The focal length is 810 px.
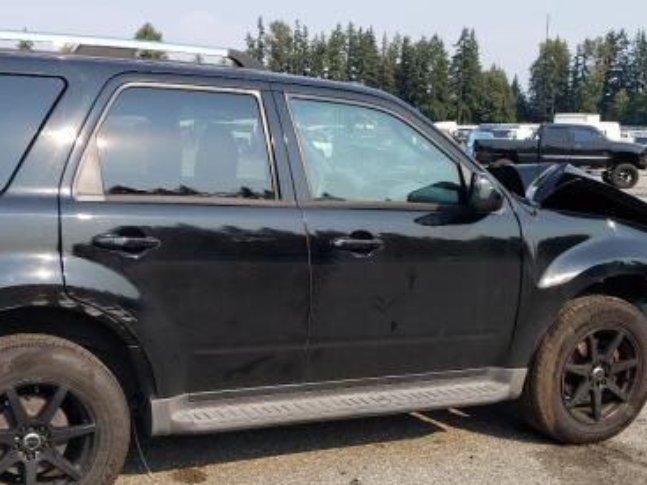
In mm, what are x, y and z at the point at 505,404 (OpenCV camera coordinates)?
(1115, 1006, 5097)

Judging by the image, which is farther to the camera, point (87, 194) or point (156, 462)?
point (156, 462)

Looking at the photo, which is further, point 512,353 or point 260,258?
point 512,353

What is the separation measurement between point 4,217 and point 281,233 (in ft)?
3.78

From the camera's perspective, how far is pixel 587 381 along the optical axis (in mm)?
4391

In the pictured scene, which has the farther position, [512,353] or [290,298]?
[512,353]

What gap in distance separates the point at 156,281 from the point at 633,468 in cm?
260

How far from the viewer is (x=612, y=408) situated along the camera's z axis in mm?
4531

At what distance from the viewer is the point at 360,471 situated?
12.8ft

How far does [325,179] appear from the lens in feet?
12.3

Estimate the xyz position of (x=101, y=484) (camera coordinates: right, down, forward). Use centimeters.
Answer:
(-91, 99, 319)

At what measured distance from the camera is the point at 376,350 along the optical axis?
3.79 m

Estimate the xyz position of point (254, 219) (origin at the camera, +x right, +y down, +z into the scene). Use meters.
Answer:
(-0.30, -0.10, 3.48)

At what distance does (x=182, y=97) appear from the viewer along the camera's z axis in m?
3.49

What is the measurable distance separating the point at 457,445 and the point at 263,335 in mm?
1445

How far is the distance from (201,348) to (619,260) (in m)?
2.30

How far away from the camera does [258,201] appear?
139 inches

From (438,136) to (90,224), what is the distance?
1.80 m

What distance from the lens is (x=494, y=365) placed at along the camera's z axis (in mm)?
4150

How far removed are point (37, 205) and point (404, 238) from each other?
1.65 meters

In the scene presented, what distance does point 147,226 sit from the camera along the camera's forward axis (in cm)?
322
